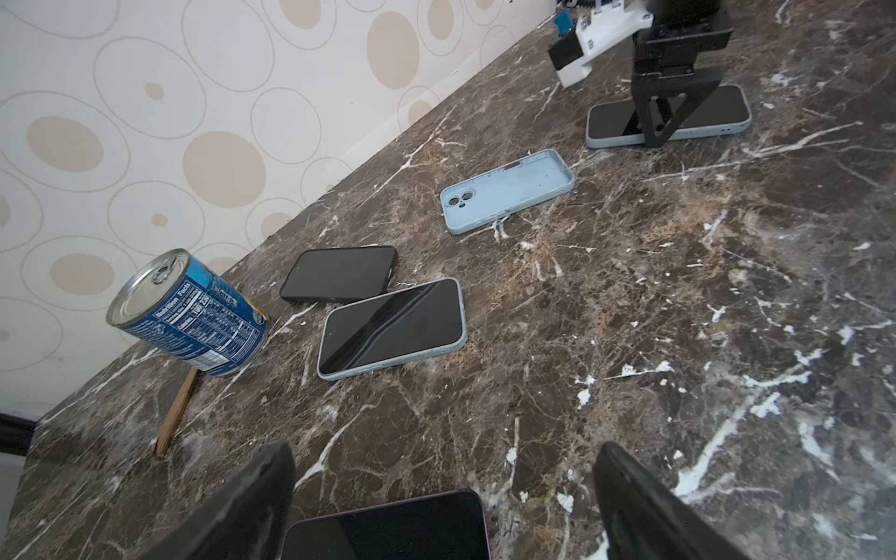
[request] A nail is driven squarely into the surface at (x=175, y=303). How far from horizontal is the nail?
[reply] 6 deg
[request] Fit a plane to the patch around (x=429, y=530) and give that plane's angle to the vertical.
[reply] 89 deg
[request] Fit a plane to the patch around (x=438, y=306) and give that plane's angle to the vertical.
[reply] 87 deg
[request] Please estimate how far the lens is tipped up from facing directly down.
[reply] 43 deg
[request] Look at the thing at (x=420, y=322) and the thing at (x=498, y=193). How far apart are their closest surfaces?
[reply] 3 inches
